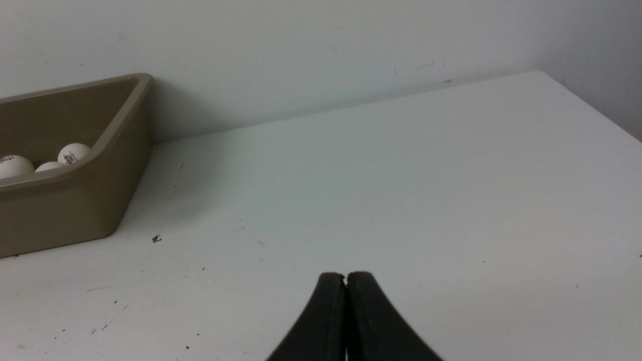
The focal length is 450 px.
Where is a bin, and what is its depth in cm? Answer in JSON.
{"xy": [65, 210], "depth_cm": 39.3}
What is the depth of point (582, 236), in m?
0.337
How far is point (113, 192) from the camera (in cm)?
42.4
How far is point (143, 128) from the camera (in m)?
0.519
